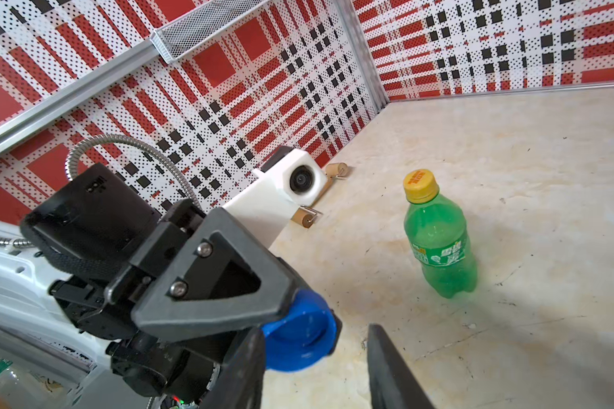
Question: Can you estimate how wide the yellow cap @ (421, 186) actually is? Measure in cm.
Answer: A grasp on the yellow cap @ (421, 186) requires a jaw opening of about 2.9 centimeters.

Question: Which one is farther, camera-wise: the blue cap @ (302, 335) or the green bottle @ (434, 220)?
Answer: When the blue cap @ (302, 335) and the green bottle @ (434, 220) are compared by camera distance, the farther is the green bottle.

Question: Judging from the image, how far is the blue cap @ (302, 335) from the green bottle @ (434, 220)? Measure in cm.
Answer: The estimated distance from the green bottle @ (434, 220) to the blue cap @ (302, 335) is 20.1 centimeters.

